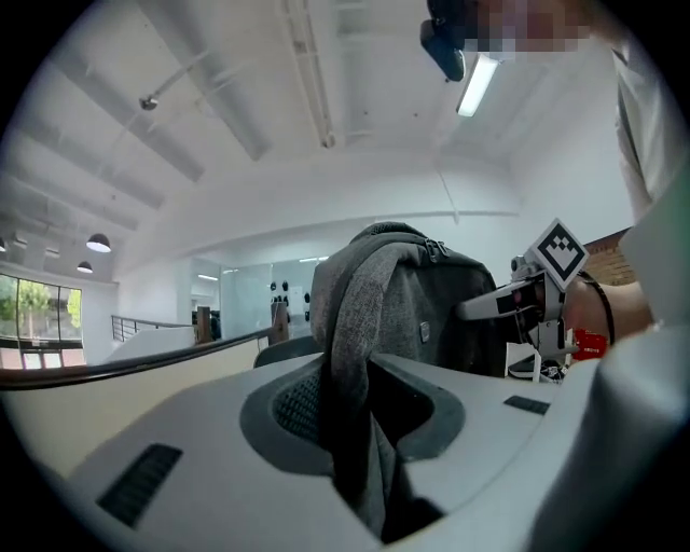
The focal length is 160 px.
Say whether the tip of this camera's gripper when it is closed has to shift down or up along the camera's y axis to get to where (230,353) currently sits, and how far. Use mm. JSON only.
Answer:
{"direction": "down", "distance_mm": 451}

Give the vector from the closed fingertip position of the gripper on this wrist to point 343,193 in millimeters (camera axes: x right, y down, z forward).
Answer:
(-54, -1065, 1802)

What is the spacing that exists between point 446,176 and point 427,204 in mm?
618

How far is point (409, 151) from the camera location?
193.0 cm

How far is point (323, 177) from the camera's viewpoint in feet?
6.49

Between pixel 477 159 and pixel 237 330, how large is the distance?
248.92 inches

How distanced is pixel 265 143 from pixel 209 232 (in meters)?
1.63

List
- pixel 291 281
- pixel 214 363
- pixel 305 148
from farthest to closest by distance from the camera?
pixel 291 281, pixel 305 148, pixel 214 363

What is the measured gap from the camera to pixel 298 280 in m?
3.82

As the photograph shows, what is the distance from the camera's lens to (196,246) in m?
2.06

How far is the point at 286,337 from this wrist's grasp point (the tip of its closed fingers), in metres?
1.99

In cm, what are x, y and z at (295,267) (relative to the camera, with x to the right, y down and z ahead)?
(-124.9, -15.7, 388.0)

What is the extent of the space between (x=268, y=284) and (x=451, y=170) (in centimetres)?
435.3

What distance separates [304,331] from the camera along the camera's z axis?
3.65 meters

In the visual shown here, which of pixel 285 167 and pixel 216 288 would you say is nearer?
pixel 285 167

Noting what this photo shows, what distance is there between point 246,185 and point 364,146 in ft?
6.20

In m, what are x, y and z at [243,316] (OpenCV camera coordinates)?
(-2.767, 1.125, 3.848)

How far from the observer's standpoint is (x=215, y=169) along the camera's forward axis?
2.18 metres

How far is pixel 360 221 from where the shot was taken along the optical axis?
6.274 feet

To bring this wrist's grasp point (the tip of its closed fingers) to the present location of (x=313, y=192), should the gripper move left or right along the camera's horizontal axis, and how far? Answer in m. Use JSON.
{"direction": "left", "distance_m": 0.446}

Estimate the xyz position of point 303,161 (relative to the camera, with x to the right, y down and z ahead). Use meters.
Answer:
(-0.635, -1.653, 2.058)

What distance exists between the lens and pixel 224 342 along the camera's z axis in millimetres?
874

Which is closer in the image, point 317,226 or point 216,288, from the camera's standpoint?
point 317,226

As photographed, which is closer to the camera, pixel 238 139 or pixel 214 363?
pixel 214 363

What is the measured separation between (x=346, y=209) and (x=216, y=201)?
2.24 metres

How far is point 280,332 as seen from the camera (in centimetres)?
176.6

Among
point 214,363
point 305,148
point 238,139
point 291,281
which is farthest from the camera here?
point 291,281
